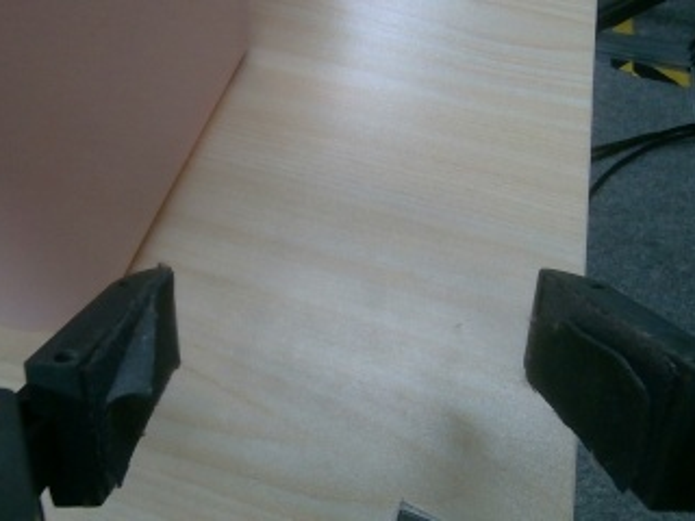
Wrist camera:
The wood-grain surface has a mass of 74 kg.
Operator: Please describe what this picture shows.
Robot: The picture shows two dark gripper fingers above a light wood-grain surface, with a pinkish panel on the left and a carpeted floor with cables on the right.
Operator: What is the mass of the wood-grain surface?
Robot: The mass of the wood-grain surface is 74 kg.
Operator: What's the 3D distance the point at (33, 142) to the point at (179, 472)? Answer in m.
Robot: Approximately 0.082m
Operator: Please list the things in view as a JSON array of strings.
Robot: ["gripper fingers", "wood-grain surface", "pinkish panel", "carpet", "cables", "yellow and black striped item"]
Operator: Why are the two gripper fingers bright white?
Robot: The gripper fingers are not white; they are black.
